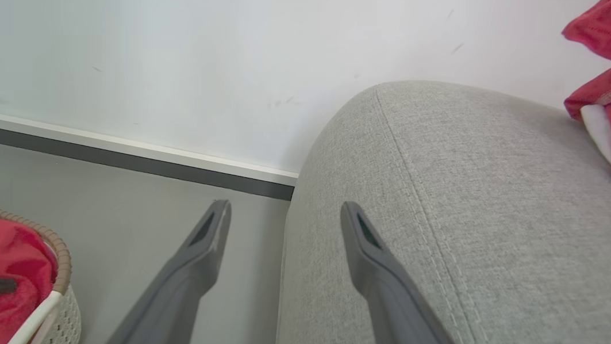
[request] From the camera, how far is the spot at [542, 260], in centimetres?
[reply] Maybe 11.9 centimetres.
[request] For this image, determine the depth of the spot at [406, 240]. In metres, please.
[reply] It's 0.143 metres away.
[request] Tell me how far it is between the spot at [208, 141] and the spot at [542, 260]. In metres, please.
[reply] About 0.485 metres.
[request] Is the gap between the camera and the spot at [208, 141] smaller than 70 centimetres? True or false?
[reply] True
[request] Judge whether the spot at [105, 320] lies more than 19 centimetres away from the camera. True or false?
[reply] True
